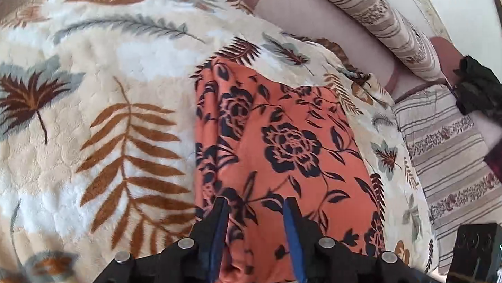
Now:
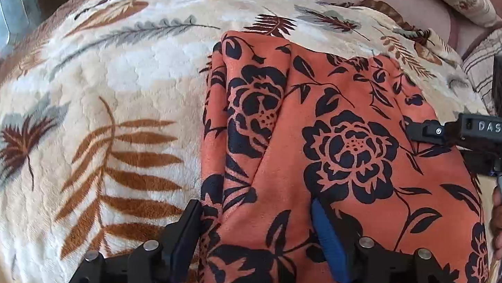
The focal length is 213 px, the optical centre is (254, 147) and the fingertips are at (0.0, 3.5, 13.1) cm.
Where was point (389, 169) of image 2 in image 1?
[316, 159]
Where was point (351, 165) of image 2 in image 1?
[292, 152]
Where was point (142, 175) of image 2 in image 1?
[153, 145]
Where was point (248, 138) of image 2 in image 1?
[232, 129]
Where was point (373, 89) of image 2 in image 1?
[310, 110]
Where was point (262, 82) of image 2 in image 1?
[241, 98]
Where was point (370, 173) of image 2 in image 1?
[304, 159]
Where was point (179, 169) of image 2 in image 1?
[179, 146]
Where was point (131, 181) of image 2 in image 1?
[146, 148]
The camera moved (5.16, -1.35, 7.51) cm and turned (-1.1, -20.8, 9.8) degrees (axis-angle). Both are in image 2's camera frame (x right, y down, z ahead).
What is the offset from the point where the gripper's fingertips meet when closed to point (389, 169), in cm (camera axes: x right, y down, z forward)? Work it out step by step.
Match in image 1: (316, 159)
Lens distortion: too large to triangulate
Estimated depth ≈ 12.6 cm
Right of the camera ≈ 9.4 cm
Down from the camera ≈ 1.5 cm
Offset = (right, down, depth) − fingertips = (9.4, 1.5, 12.6) − (0.0, 3.5, 13.1) = (9.4, -2.0, -0.5) cm
Between the fingers? no
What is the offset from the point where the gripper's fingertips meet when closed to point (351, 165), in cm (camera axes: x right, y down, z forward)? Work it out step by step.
Match in image 1: (292, 152)
Lens distortion: too large to triangulate
Estimated depth ≈ 12.4 cm
Right of the camera ≈ 6.1 cm
Down from the camera ≈ 1.1 cm
Offset = (right, down, depth) − fingertips = (6.1, 1.1, 12.4) − (0.0, 3.5, 13.1) = (6.1, -2.4, -0.7) cm
Between the fingers? no
